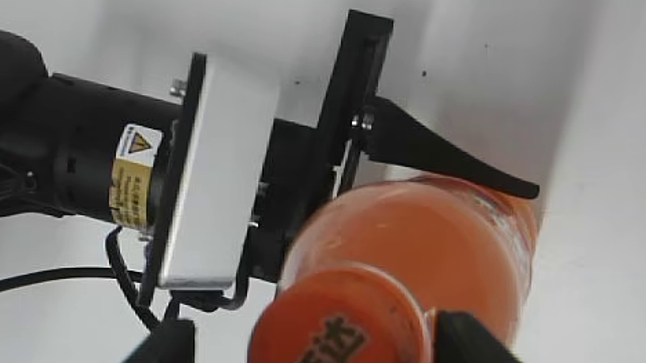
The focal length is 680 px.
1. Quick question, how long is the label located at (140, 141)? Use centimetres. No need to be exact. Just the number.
5
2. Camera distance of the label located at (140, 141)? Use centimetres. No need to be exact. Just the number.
31
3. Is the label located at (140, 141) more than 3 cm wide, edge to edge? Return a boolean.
false
